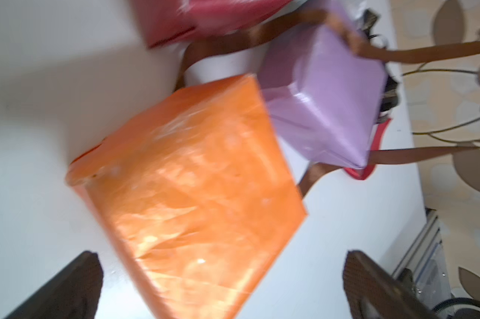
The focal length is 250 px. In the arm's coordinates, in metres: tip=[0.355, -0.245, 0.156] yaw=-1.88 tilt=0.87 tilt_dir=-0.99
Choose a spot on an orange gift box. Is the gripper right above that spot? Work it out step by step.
Orange gift box: at (185, 185)
Where the gripper would land: (161, 232)
Error right in the picture ≈ 0.015 m
Error up in the picture ≈ 0.024 m
Picture right, in the arm's axes = (cos(yaw), sin(yaw)) = (cos(-1.88), sin(-1.88)) = (-0.304, -0.953)
Picture up, in the arm's axes = (-sin(yaw), cos(yaw)) = (0.953, -0.304)
Move = error right * picture right + error up * picture up = 0.015 * (-0.304, -0.953) + 0.024 * (0.953, -0.304) = (0.018, -0.022) m
Goal = tip + move = (0.355, -0.245) + (0.018, -0.022) = (0.373, -0.267) m
Distance to move = sqrt(0.018^2 + (-0.022)^2) = 0.028 m
Lined up (within 0.02 m)? 0.028 >= 0.02, so no
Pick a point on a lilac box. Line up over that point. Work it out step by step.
Lilac box: at (322, 86)
Where the gripper would land: (161, 232)
Error right in the picture ≈ 0.154 m
Error up in the picture ≈ 0.105 m
Picture right, in the arm's axes = (cos(yaw), sin(yaw)) = (cos(-1.88), sin(-1.88)) = (-0.304, -0.953)
Picture up, in the arm's axes = (-sin(yaw), cos(yaw)) = (0.953, -0.304)
Move = error right * picture right + error up * picture up = 0.154 * (-0.304, -0.953) + 0.105 * (0.953, -0.304) = (0.053, -0.179) m
Goal = tip + move = (0.355, -0.245) + (0.053, -0.179) = (0.408, -0.424) m
Distance to move = sqrt(0.053^2 + (-0.179)^2) = 0.187 m
Lined up before moving (within 0.02 m)? 0.187 >= 0.02, so no
